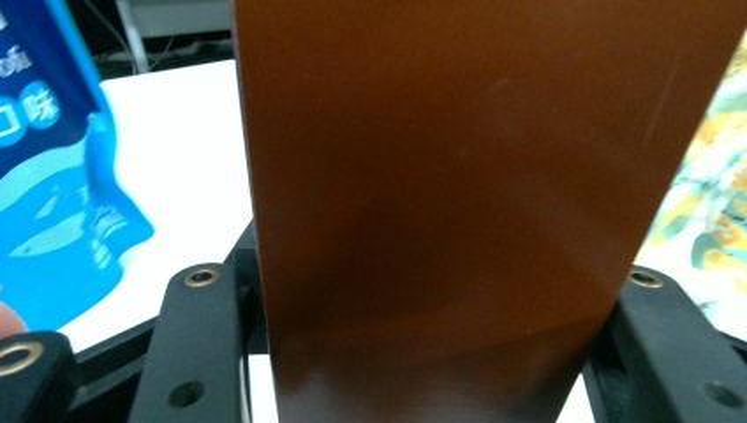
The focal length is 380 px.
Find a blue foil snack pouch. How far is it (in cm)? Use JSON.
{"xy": [55, 177], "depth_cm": 15.1}
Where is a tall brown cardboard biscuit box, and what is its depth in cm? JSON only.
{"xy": [476, 201], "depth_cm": 5.3}
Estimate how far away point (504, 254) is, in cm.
5.8
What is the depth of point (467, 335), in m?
0.07
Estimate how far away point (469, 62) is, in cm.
4.4
